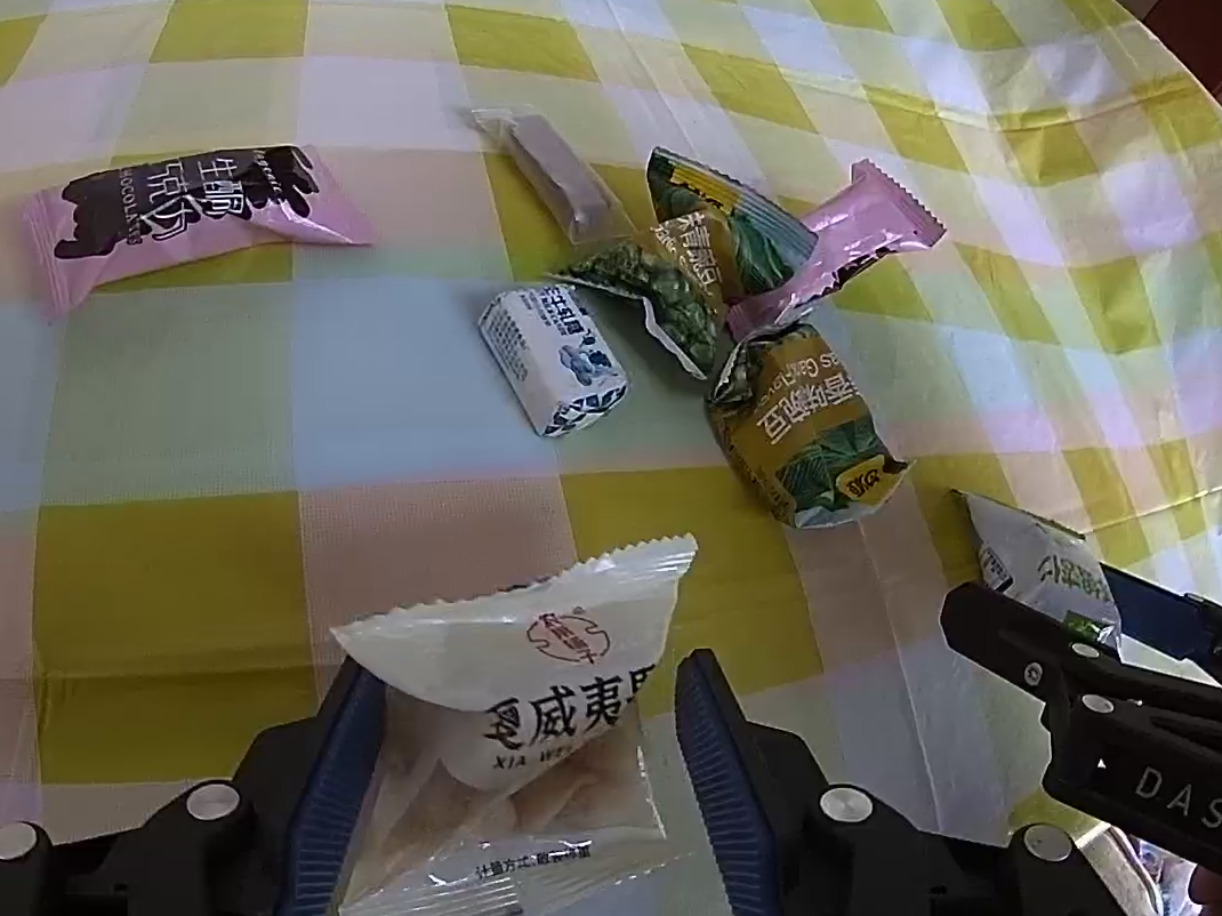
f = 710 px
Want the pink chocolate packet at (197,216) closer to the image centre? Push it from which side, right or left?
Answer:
Left
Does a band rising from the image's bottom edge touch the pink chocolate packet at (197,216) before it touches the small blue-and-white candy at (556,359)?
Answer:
No
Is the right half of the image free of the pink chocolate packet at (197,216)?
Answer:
Yes
